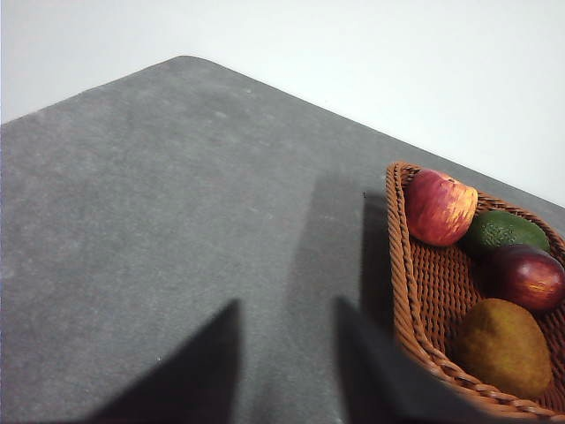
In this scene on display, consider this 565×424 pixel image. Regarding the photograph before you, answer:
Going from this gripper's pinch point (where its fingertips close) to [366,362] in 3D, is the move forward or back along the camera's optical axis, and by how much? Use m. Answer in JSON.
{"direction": "back", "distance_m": 0.038}

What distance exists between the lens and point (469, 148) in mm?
718

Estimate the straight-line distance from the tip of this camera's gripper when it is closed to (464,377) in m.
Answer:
0.137

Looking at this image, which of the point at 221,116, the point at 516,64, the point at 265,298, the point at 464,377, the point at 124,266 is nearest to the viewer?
the point at 464,377

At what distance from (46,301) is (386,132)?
0.618m

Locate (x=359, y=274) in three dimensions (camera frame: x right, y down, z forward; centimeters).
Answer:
(6.2, 5.4, 35.3)

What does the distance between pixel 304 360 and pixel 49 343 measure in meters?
0.146

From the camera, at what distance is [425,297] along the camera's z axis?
0.342 meters

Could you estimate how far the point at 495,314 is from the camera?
0.919 ft

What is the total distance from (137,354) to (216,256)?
0.101 m

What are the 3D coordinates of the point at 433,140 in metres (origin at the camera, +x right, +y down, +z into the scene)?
(0.257, -0.128, 0.720)

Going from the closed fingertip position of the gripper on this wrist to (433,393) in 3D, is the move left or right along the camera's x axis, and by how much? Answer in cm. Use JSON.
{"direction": "right", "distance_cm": 2.5}

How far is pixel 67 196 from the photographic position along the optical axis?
306 millimetres

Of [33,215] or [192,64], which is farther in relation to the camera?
[192,64]

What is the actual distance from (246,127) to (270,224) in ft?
0.680

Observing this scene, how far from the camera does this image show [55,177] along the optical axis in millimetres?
319

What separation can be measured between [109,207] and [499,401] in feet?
0.944

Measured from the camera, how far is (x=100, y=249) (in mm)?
275

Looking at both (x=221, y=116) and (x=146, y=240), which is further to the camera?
(x=221, y=116)

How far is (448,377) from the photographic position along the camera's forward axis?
20.9 cm

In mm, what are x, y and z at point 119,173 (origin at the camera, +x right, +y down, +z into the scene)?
(-148, -34, 351)

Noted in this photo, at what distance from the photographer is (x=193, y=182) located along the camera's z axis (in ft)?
1.252

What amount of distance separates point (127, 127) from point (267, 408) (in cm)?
32.1

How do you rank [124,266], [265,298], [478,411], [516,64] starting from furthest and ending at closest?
[516,64]
[265,298]
[124,266]
[478,411]

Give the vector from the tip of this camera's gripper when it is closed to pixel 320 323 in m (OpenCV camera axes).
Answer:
(0.021, 0.051, 0.166)

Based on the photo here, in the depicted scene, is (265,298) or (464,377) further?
(265,298)

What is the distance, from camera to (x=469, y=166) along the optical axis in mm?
734
